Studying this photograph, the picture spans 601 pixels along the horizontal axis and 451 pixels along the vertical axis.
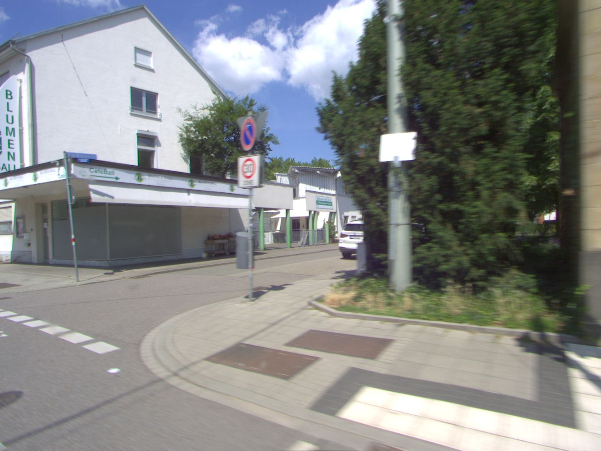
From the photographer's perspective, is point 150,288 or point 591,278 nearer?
point 591,278

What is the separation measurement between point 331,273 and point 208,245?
9817 millimetres

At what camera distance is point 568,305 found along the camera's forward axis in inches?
192

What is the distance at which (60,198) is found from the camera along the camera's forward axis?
659 inches

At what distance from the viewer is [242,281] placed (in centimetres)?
1038

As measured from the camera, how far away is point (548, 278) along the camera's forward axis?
557 centimetres

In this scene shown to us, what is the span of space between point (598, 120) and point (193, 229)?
16.7 metres

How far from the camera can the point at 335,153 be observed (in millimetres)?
7974

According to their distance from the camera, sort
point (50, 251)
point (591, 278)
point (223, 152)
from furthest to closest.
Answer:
point (223, 152)
point (50, 251)
point (591, 278)

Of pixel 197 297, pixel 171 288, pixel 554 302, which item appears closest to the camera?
pixel 554 302

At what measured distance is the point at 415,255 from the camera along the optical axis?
6.37 m

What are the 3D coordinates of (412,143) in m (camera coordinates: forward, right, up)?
(5.90, 1.82, 1.28)

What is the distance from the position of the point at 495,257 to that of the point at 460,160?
1.59 metres

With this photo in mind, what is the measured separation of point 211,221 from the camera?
1922cm

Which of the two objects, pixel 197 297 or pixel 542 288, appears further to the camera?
pixel 197 297

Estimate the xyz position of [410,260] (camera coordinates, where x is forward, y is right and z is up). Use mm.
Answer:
(6095, 1846, -561)

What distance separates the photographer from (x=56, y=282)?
1150cm

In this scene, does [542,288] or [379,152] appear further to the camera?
[379,152]

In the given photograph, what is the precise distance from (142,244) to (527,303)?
48.5 ft

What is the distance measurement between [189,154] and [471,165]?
2021 cm

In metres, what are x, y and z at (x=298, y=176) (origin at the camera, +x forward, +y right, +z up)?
(36.50, -0.18, 4.62)

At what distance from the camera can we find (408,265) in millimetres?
6066

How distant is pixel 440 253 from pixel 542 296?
159cm
